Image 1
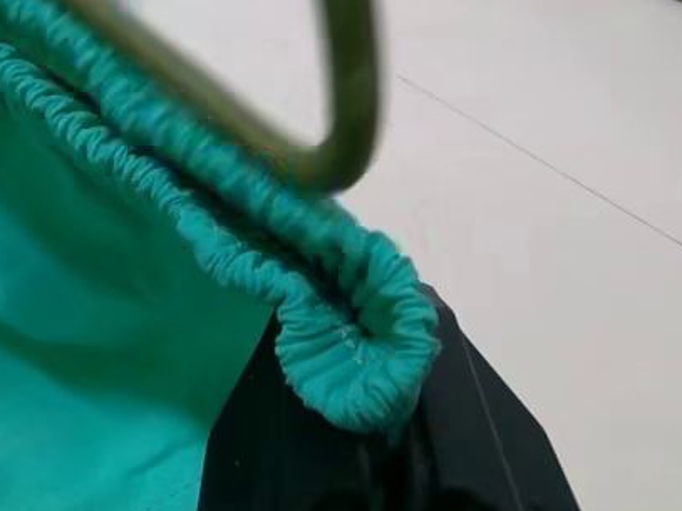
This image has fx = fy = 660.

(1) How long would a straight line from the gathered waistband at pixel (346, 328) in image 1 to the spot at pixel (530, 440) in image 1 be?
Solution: Between the gathered waistband at pixel (346, 328) in image 1 and the spot at pixel (530, 440) in image 1, the distance is 2.1 centimetres.
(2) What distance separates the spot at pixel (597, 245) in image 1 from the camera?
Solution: Measured from the camera, the spot at pixel (597, 245) in image 1 is 27.4 centimetres away.
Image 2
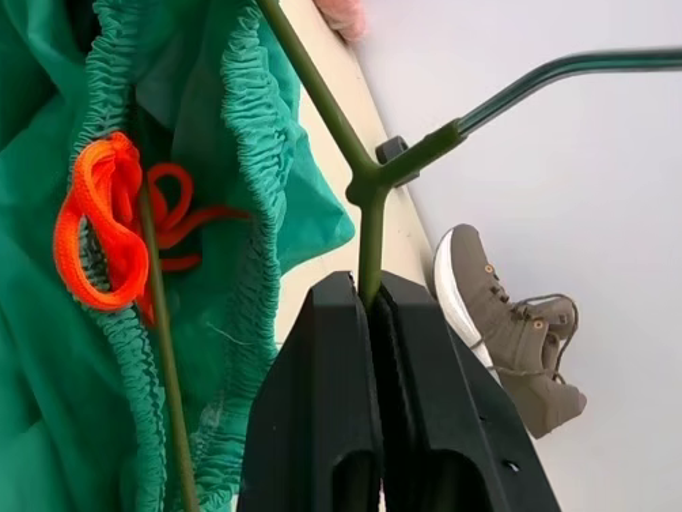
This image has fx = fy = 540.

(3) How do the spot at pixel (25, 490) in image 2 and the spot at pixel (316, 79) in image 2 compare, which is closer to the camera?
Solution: Comparing how far the spot at pixel (25, 490) in image 2 and the spot at pixel (316, 79) in image 2 are from the camera, the nearer is the spot at pixel (316, 79) in image 2.
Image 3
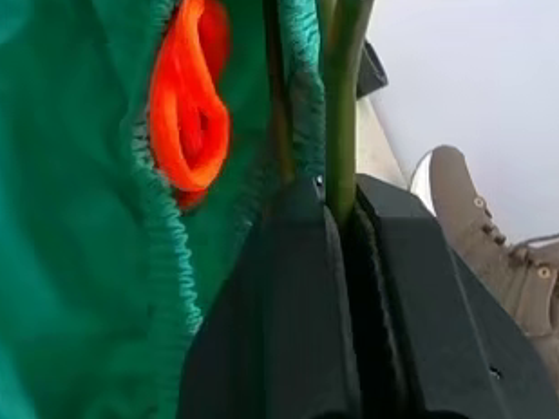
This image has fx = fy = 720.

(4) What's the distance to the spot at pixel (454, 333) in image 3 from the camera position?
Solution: The depth of the spot at pixel (454, 333) in image 3 is 6.8 centimetres.
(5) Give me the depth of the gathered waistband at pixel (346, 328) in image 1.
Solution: The camera depth at the gathered waistband at pixel (346, 328) in image 1 is 6.7 centimetres.
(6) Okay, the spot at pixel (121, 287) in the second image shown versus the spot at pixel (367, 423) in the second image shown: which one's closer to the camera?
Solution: Of the spot at pixel (121, 287) in the second image shown and the spot at pixel (367, 423) in the second image shown, the lower depth value goes to the spot at pixel (367, 423) in the second image shown.
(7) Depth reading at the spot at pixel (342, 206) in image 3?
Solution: The camera is separated from the spot at pixel (342, 206) in image 3 by 8.8 centimetres.
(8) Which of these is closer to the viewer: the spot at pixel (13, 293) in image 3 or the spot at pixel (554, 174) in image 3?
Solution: Of the spot at pixel (13, 293) in image 3 and the spot at pixel (554, 174) in image 3, the lower depth value goes to the spot at pixel (13, 293) in image 3.
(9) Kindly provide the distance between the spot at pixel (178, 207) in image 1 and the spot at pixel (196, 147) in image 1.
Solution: The Euclidean distance from the spot at pixel (178, 207) in image 1 to the spot at pixel (196, 147) in image 1 measures 0.6 centimetres.
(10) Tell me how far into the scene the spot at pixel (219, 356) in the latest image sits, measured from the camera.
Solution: The camera sees the spot at pixel (219, 356) in the latest image at a depth of 6.8 centimetres.
